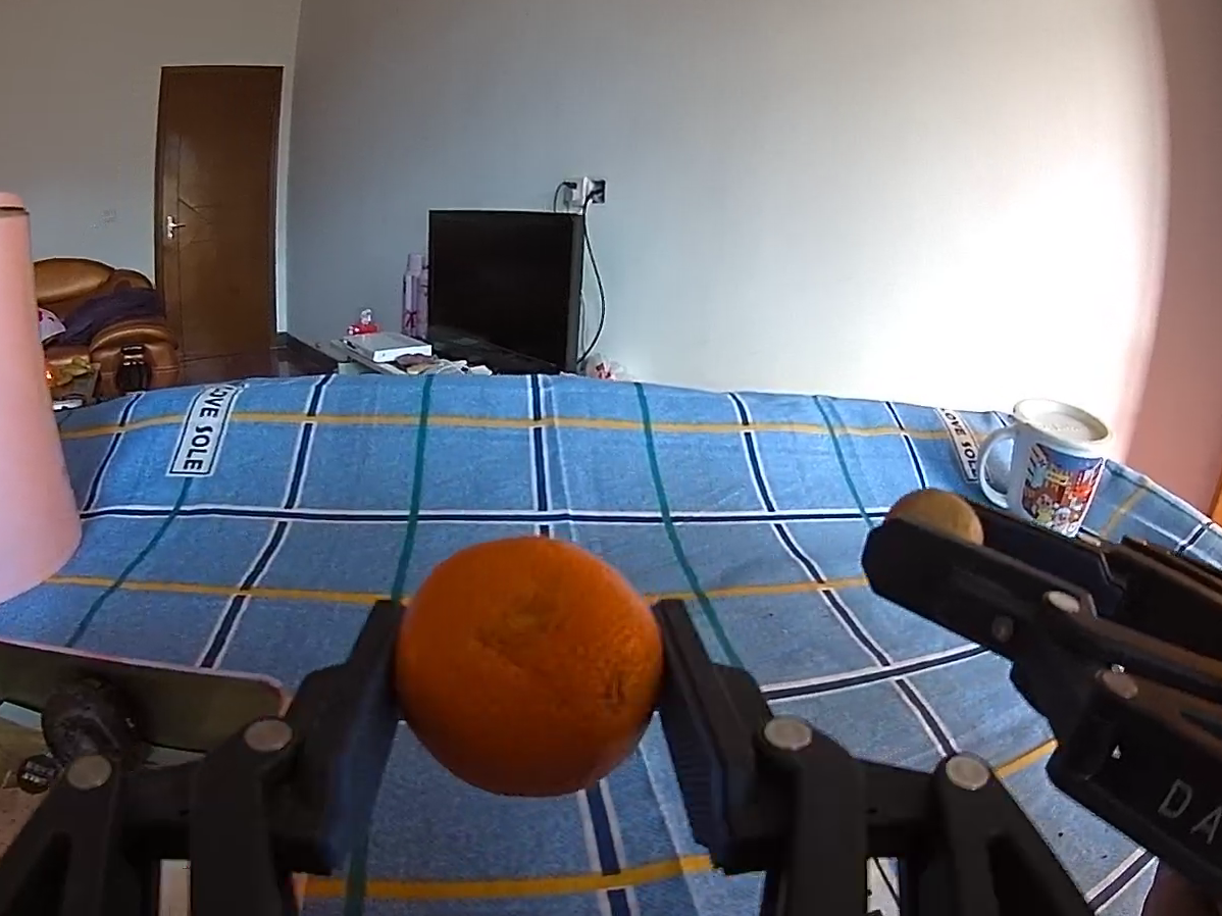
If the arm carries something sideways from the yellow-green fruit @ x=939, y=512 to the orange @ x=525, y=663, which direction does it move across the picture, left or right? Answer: left
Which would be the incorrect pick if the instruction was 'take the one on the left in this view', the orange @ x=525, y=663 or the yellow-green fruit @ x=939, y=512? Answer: the yellow-green fruit
